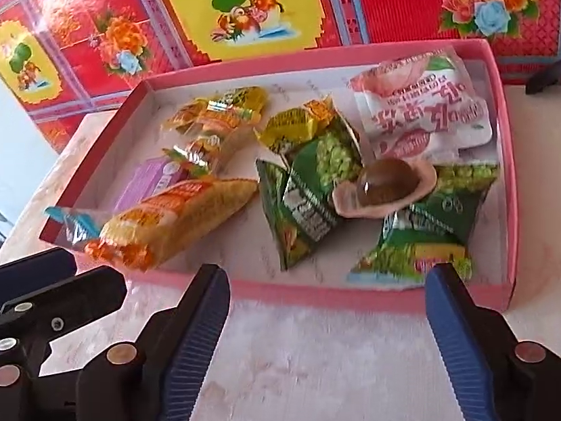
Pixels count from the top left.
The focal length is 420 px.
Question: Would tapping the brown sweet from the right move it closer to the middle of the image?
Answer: yes

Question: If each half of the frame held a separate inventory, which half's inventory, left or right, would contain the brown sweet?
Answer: right

